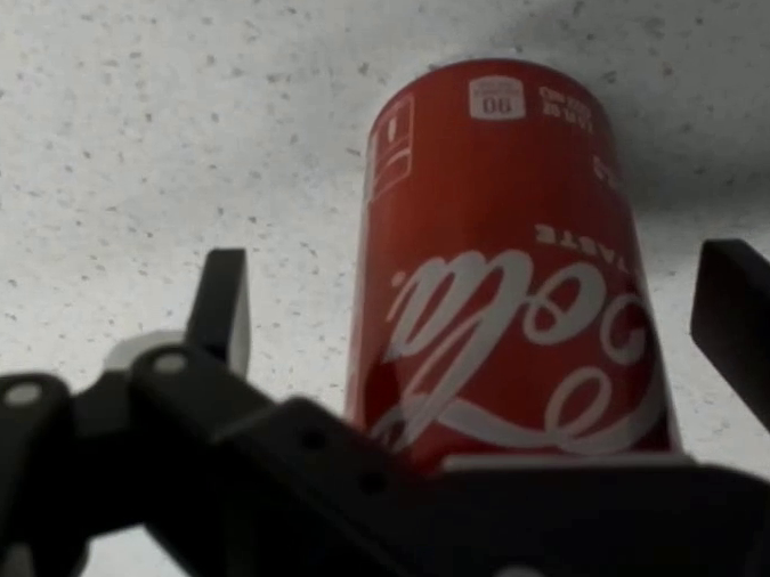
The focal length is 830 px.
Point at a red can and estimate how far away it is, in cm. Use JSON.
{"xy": [507, 354], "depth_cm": 12.8}
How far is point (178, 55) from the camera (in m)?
0.192
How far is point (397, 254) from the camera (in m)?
0.152
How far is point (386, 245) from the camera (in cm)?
15.7
